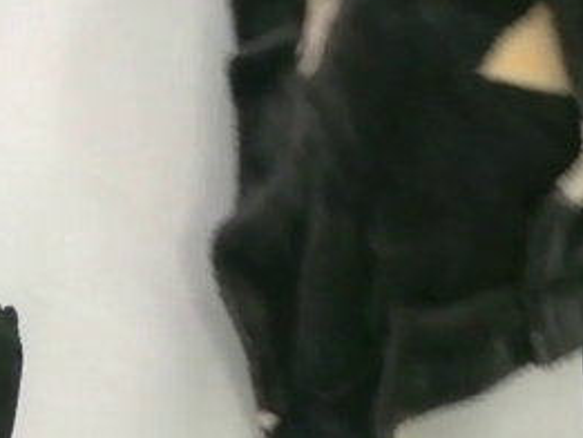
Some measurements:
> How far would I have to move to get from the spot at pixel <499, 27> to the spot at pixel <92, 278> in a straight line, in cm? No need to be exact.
24
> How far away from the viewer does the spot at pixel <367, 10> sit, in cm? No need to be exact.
39
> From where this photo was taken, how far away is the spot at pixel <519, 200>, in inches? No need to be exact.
14
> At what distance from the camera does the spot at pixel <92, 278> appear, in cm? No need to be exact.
48
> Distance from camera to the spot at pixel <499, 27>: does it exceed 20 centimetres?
Yes
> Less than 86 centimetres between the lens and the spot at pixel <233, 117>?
Yes
